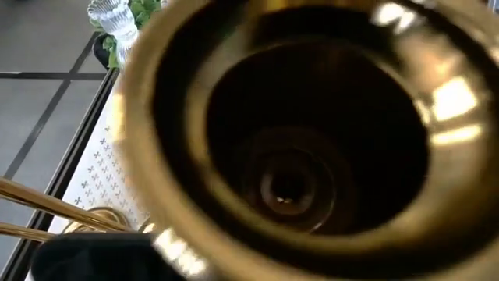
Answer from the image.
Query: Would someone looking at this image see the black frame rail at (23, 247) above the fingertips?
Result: No.
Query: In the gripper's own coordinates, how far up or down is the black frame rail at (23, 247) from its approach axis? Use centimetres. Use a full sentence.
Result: The gripper's vertical error to the black frame rail at (23, 247), expressed in its own frame, is 20.6cm down.
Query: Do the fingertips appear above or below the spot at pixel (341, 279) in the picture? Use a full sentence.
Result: The fingertips appear above the spot at pixel (341, 279) in the picture.
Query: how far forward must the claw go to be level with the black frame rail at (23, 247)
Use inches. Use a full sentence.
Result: Measured along the approach axis, the fingertips are short of the black frame rail at (23, 247) by 7.4in.
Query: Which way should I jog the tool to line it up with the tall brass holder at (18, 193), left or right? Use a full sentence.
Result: The tall brass holder at (18, 193) is positioned to the gripper's left.
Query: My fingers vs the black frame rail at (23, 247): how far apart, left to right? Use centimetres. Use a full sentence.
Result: Taken left-right from the claw, the black frame rail at (23, 247) is located 33.5cm to the left.
